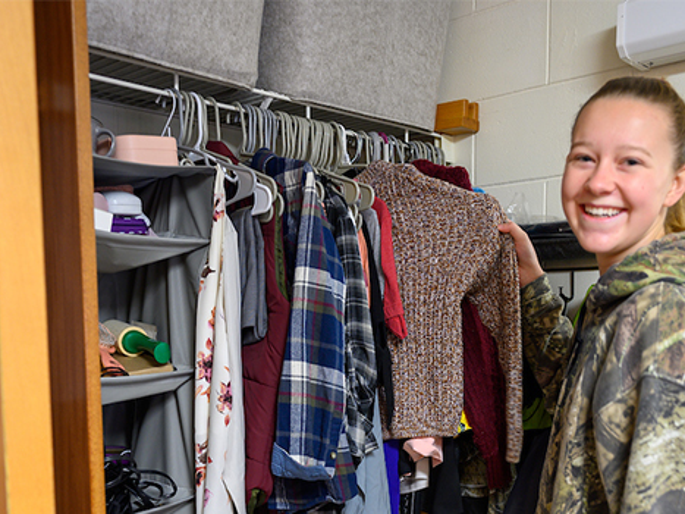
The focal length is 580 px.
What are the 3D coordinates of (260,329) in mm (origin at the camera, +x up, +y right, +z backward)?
(-158, -176, -1288)

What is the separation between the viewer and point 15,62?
2.12 feet

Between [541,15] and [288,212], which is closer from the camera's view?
[288,212]

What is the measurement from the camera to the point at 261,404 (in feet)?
4.19

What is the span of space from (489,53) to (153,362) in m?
1.61

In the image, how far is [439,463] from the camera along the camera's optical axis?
5.02 ft

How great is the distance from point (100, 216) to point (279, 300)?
0.39 m

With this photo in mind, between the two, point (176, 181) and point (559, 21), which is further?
point (559, 21)

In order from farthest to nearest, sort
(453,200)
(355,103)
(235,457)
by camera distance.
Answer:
(355,103), (453,200), (235,457)

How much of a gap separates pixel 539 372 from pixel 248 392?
711 mm

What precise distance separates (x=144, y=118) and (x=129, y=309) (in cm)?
60

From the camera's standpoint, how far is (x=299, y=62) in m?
1.67

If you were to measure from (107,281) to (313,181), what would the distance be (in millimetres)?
542

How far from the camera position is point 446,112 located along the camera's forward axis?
2.14 meters

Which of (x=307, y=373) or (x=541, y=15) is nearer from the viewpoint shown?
(x=307, y=373)

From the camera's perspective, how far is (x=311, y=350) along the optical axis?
1270mm

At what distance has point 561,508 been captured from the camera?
2.49ft

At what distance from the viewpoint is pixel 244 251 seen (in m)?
1.32

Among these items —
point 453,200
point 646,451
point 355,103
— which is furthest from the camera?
point 355,103

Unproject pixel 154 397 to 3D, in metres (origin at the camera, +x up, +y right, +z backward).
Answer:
(-0.31, -0.41, -1.32)

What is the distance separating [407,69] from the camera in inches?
77.2

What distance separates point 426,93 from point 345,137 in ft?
1.53

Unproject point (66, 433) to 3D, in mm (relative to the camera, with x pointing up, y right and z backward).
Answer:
(-213, -330, -729)
